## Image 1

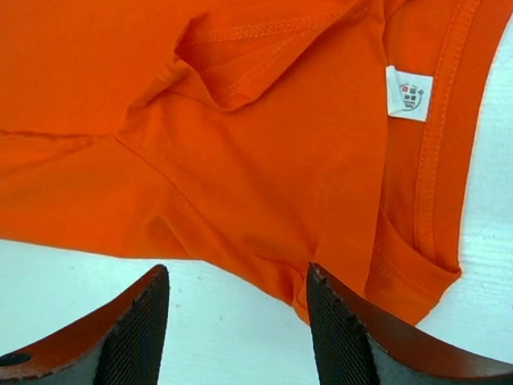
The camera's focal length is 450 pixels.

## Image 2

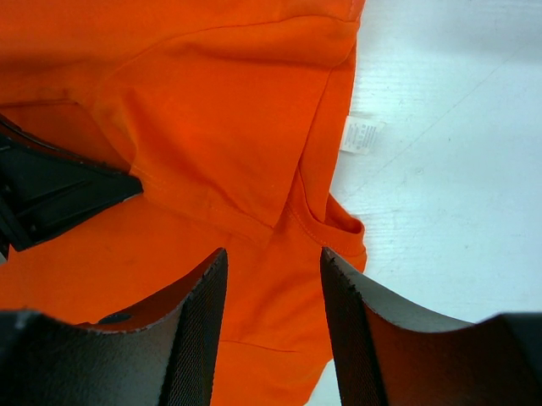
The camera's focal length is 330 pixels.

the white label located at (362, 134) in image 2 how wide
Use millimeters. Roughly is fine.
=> Around 23 mm across.
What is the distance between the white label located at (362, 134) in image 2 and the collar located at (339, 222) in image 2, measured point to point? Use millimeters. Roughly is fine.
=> About 71 mm.
